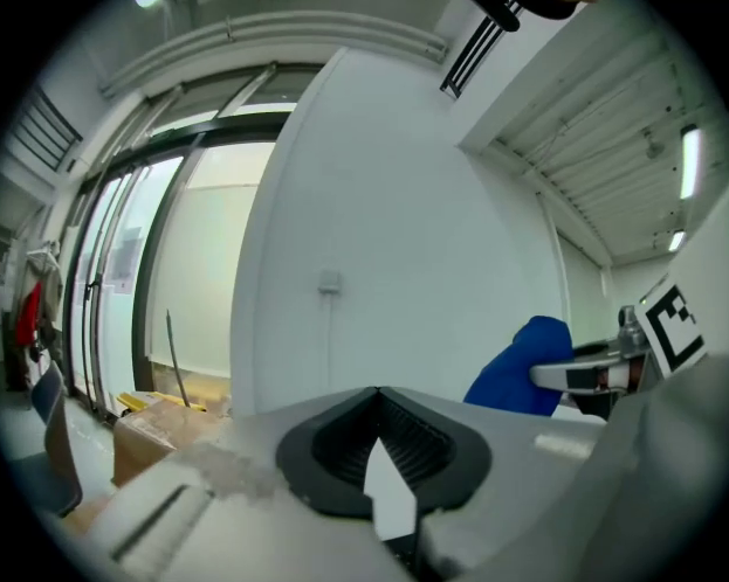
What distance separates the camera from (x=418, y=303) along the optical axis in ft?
2.442

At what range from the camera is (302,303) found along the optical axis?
652 millimetres

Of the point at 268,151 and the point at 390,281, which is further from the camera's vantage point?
the point at 268,151

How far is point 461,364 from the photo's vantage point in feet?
2.390

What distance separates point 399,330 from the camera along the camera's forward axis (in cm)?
70.8

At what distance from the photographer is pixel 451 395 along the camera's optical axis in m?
0.690

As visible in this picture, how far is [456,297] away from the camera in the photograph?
0.788 m

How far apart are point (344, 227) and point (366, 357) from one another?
549 millimetres

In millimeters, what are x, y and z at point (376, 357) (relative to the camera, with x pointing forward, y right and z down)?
(670, 45, 263)

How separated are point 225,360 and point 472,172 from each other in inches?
79.33

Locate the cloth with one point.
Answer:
(522,366)

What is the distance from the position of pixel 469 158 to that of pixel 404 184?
0.773 meters

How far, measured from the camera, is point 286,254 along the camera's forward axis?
2.194 ft

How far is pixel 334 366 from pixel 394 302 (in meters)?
0.354

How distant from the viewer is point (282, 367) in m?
0.591

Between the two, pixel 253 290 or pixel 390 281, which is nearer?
pixel 253 290

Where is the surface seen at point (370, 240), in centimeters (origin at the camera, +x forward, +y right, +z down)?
(75.1, 2.5, -22.2)

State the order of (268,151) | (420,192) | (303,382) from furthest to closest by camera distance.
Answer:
1. (268,151)
2. (420,192)
3. (303,382)
